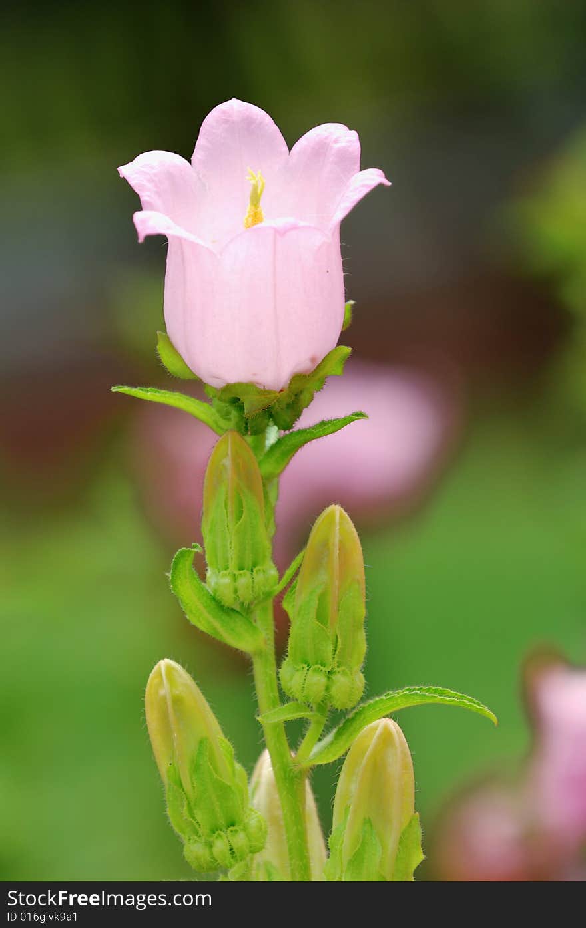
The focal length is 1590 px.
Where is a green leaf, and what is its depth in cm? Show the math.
Location: (386, 709)
Endpoints: (308, 759), (470, 696)
Apparent span = √((470 − 308)² + (759 − 696)²) = 174 px
Actual span ≈ 3.1 cm
Depth = focal length × actual span ÷ apparent span = 1590 × 3.1 ÷ 174 = 28.3 cm
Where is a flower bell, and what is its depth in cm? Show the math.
Location: (254, 259)
Endpoints: (249, 382), (252, 106)
Apparent span = √((252 − 249)² + (382 − 106)²) = 276 px
Actual span ≈ 4.7 cm
Depth = focal length × actual span ÷ apparent span = 1590 × 4.7 ÷ 276 = 27.1 cm
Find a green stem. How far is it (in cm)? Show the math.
Location: (280, 752)
Endpoints: (258, 607), (303, 880)
Apparent span = √((303 − 258)² + (880 − 607)²) = 277 px
Actual span ≈ 5.0 cm
Depth = focal length × actual span ÷ apparent span = 1590 × 5.0 ÷ 277 = 28.7 cm
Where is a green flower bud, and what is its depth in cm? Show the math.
Location: (199, 773)
Endpoints: (160, 662), (232, 866)
Apparent span = √((232 − 160)² + (866 − 662)²) = 216 px
Actual span ≈ 3.9 cm
Depth = focal length × actual span ÷ apparent span = 1590 × 3.9 ÷ 216 = 28.7 cm
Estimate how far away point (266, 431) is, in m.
0.290
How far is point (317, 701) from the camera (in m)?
0.283
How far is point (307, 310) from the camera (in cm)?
26.9
